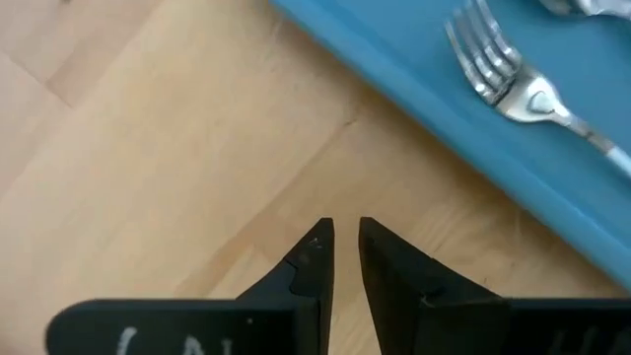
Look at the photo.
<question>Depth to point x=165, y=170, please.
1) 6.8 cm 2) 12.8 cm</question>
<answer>2</answer>
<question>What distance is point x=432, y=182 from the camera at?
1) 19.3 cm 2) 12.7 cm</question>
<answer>2</answer>
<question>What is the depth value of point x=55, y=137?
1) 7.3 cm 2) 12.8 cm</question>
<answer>2</answer>
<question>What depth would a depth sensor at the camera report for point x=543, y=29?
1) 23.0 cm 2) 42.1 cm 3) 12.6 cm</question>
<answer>3</answer>
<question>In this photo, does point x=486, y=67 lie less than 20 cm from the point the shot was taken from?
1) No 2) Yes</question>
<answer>2</answer>
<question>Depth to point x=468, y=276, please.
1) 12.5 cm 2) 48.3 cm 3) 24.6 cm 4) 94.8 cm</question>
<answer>1</answer>
